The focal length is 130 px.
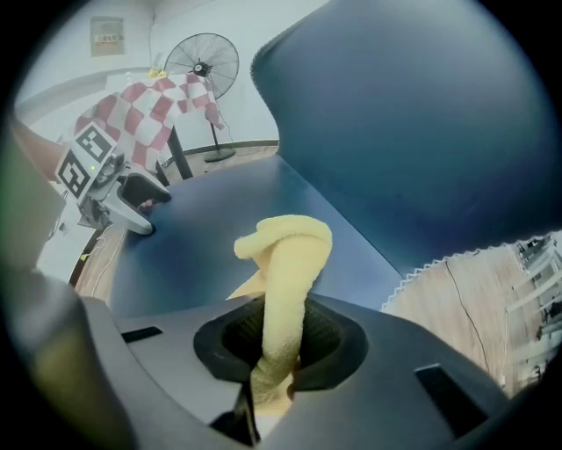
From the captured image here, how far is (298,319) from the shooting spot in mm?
80

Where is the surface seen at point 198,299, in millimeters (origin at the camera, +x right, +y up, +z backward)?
(-91, -78, -113)

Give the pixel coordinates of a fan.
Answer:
[203, 61]

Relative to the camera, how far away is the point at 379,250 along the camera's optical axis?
0.140 m

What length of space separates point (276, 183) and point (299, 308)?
21.5 cm

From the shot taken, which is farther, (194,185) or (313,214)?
(194,185)

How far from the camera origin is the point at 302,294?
8.4 centimetres

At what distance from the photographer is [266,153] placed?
59.46 inches

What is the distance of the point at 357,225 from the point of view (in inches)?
6.51

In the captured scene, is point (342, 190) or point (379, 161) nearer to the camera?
point (379, 161)

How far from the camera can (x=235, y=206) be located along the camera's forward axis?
0.207m

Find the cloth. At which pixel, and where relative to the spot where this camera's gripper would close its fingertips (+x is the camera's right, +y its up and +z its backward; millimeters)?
(285, 264), offset (8, 27, 21)

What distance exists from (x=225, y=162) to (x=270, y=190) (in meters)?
1.491

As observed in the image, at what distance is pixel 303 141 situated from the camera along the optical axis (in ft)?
0.705

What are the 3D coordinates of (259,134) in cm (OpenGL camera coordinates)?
(-34.8, 125.0, -161.2)

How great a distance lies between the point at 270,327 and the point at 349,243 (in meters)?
0.129

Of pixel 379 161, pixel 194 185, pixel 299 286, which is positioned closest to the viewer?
pixel 299 286

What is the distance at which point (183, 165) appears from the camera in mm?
704

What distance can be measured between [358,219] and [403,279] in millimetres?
93
